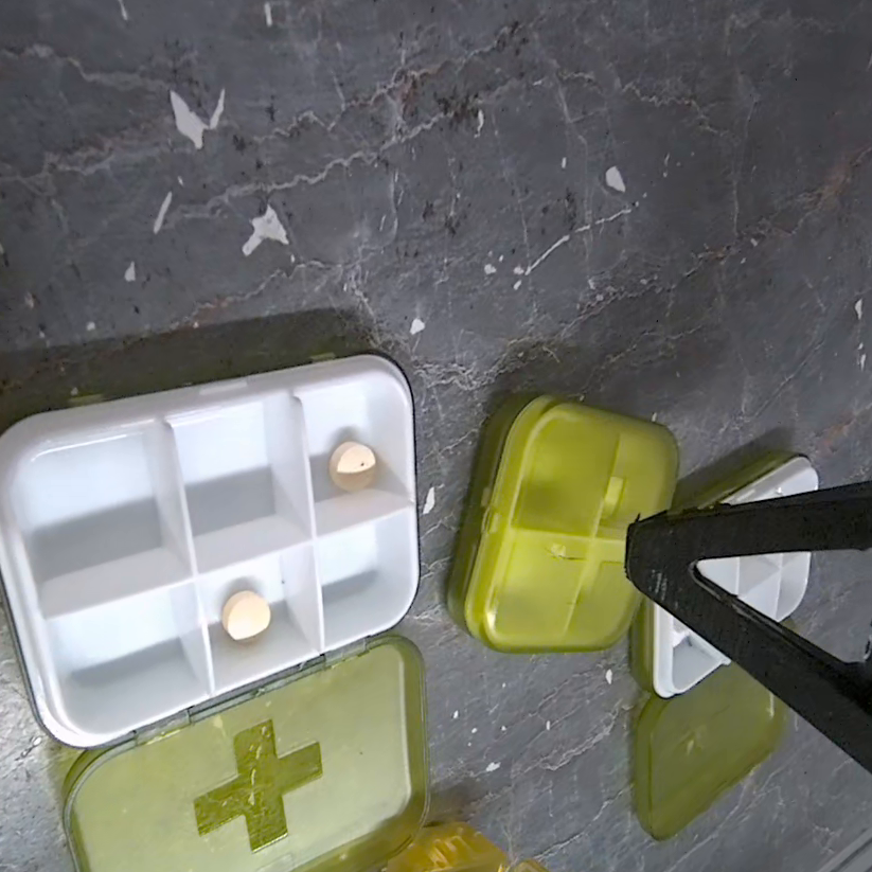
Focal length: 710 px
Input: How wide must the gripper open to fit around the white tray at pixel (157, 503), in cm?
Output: 8.9 cm
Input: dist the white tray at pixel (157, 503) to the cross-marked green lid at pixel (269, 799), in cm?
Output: 8.7 cm
